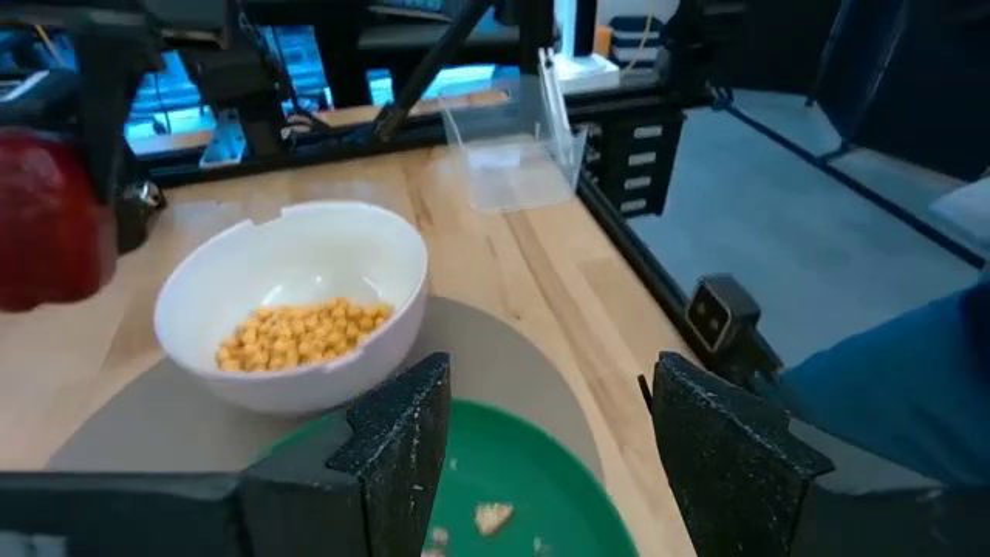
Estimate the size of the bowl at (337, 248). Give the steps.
Actual size ≈ 17.5 cm
Edge pixels: (157, 307), (424, 307)
Apparent size = 424 − 157 = 267 px
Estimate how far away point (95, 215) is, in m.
0.226
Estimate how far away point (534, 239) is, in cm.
52.6
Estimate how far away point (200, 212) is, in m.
0.582
